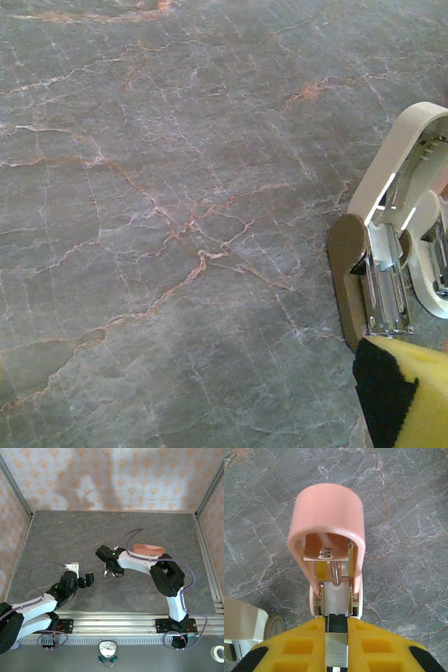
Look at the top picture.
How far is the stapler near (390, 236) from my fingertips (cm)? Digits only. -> 13.3
